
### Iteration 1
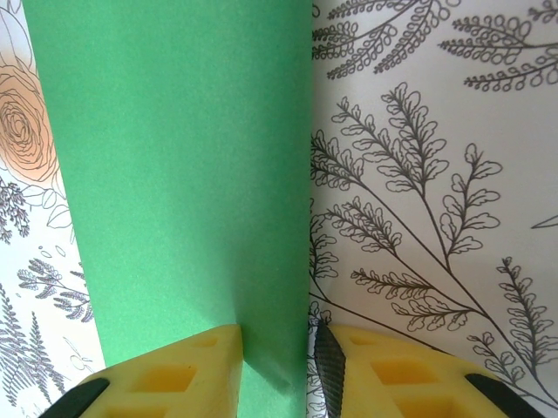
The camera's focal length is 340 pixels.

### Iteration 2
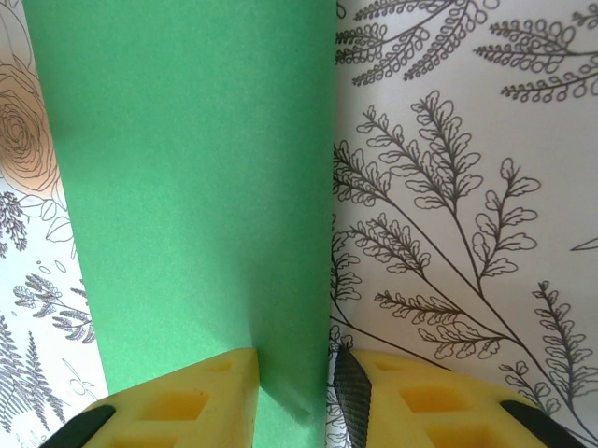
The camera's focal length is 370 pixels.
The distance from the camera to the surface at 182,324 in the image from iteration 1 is 4.1 inches.
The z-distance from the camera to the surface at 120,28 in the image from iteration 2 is 3.3 inches.
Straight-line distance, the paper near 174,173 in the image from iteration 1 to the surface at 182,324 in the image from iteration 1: 1.9 inches.
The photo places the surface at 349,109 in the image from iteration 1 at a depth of 2.8 inches.
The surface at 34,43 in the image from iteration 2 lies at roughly 3.9 inches from the camera.
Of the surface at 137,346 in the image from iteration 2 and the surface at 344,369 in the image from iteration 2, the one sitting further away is the surface at 137,346 in the image from iteration 2.
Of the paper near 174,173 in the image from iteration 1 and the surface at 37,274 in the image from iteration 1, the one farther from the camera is the surface at 37,274 in the image from iteration 1.
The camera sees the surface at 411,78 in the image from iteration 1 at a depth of 2.5 inches.
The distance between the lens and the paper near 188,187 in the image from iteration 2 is 3.5 inches.
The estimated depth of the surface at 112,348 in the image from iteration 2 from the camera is 5.1 inches.
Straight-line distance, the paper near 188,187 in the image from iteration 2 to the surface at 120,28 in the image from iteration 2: 1.6 inches.
